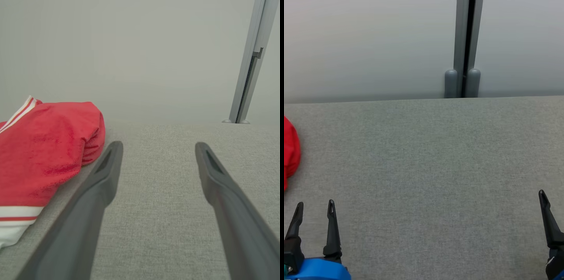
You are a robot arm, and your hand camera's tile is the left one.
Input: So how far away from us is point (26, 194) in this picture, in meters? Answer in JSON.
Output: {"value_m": 0.207}
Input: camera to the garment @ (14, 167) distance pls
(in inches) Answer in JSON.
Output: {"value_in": 8.6}
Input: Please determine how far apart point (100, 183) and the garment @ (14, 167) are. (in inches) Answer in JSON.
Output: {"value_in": 7.2}
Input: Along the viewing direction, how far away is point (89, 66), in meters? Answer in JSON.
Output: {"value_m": 0.687}
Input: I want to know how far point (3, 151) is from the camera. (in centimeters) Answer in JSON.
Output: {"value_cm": 22.3}
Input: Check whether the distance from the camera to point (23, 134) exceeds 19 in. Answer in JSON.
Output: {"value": false}
